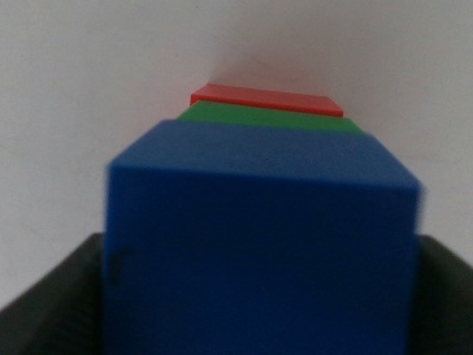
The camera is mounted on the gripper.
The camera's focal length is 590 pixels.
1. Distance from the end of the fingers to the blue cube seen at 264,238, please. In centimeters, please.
2.8 centimeters in a straight line.
